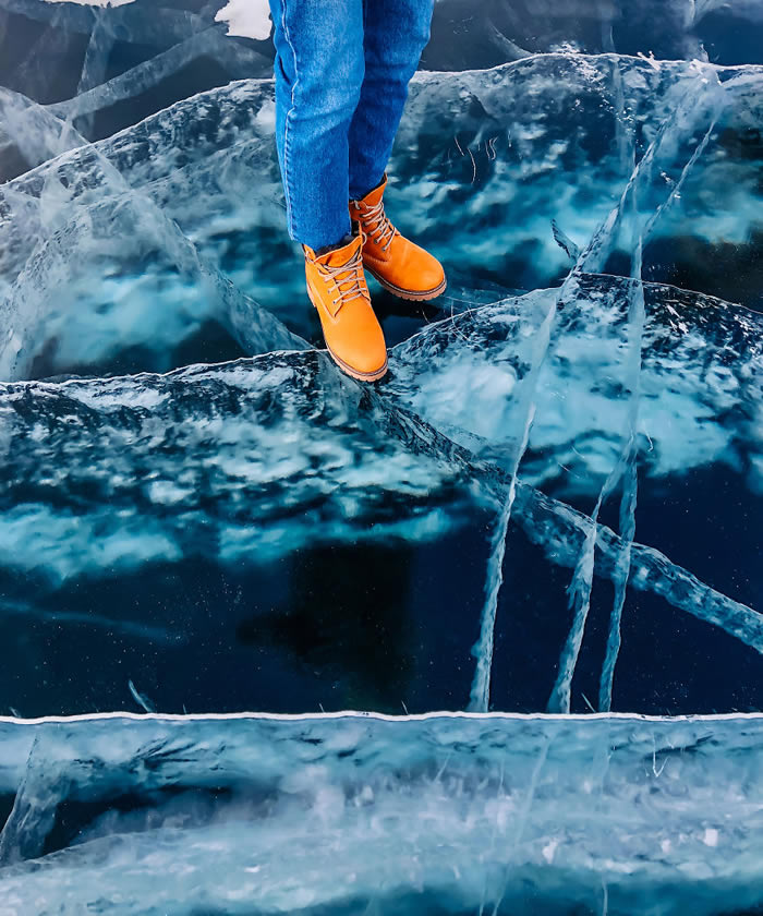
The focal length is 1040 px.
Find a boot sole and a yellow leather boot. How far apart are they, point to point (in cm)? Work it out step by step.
Boot sole: at (349, 368), depth ≈ 183.7 cm
Yellow leather boot: at (347, 310), depth ≈ 183.6 cm
Difference in the image plane ≈ 10.2 cm
Depth difference = 183.7 − 183.6 = 0.1 cm
Straight-line distance = √(difference in the image plane² + depth difference²) = √(10.2² + 0.1²) = 10.2 cm
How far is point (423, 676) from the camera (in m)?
1.580
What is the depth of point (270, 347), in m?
1.921
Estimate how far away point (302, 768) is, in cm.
152.7
